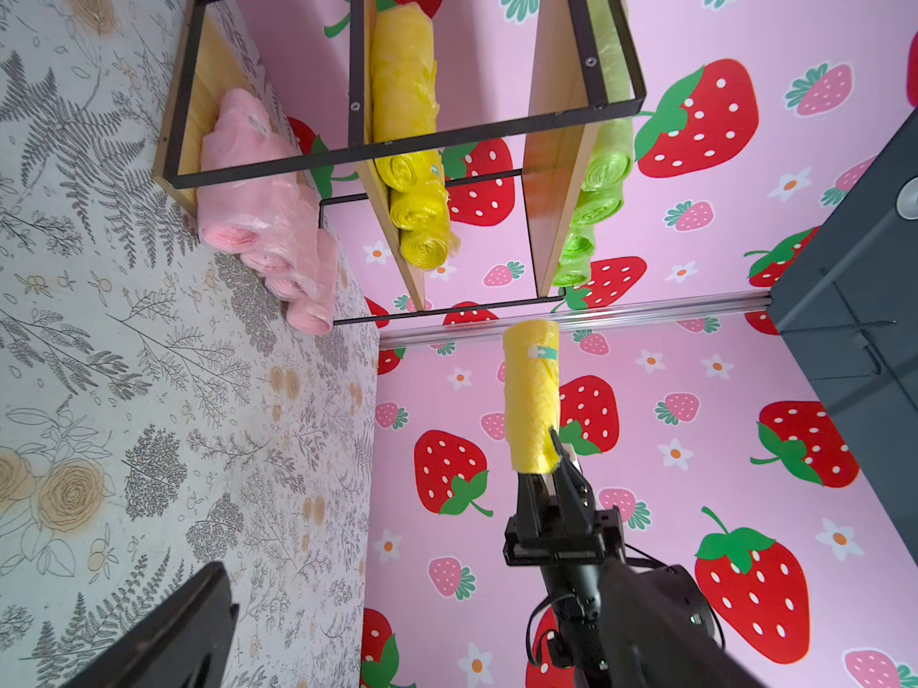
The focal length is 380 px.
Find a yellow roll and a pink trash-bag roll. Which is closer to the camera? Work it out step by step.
Yellow roll: at (529, 337), depth ≈ 35.1 cm
Pink trash-bag roll: at (311, 313), depth ≈ 48.0 cm
Depths: 35.1 < 48.0
Answer: yellow roll
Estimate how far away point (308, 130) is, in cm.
58.7
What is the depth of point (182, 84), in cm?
33.1
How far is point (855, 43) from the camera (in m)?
0.506
